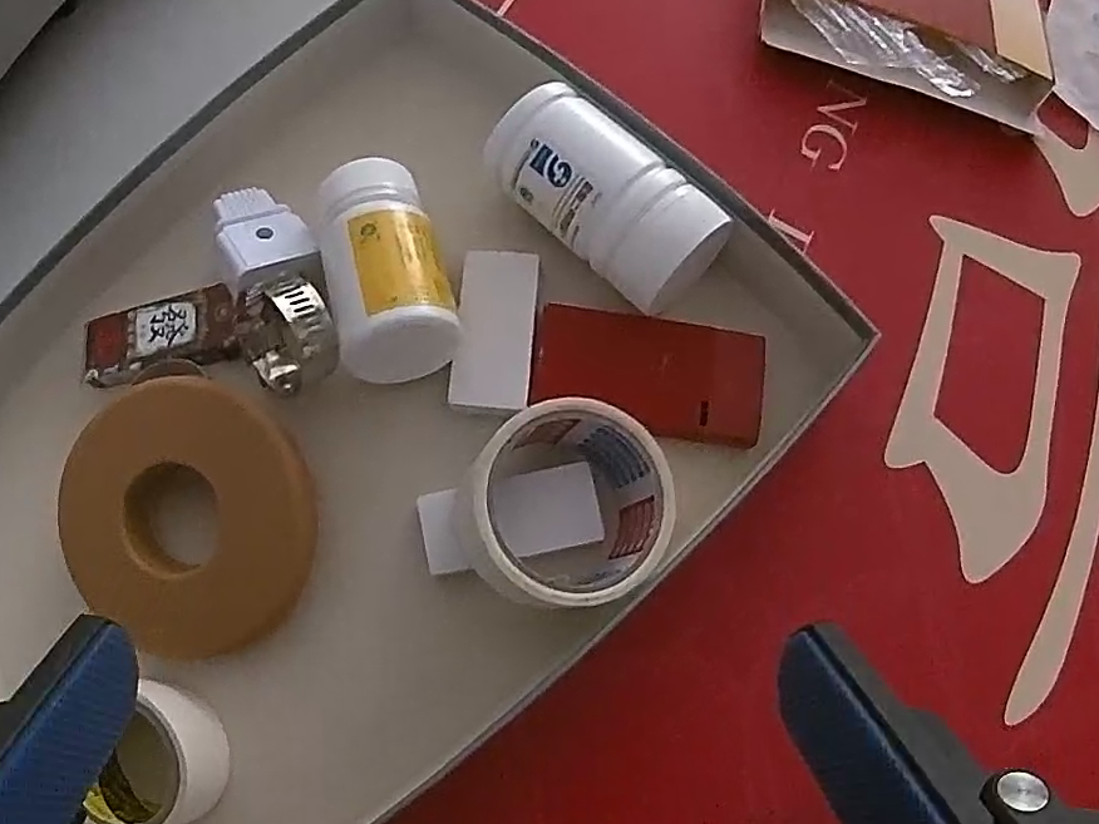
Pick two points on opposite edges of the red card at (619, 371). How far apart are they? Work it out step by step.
Real size ≈ 6.9 cm
Opposite edges: (531, 357), (763, 394)
Size in pixels = sqrt((763 - 531)^2 + (394 - 357)^2) = 235 px
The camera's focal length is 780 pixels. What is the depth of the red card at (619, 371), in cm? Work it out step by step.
Depth = focal length * real size / size in pixels = 780 * 6.9 / 235 = 22.9 cm
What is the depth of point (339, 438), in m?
0.234
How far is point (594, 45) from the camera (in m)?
0.266
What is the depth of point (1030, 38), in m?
0.220
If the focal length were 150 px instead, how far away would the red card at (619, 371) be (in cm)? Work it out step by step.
Depth = focal length * real size / size in pixels = 150 * 6.9 / 235 = 4.4 cm
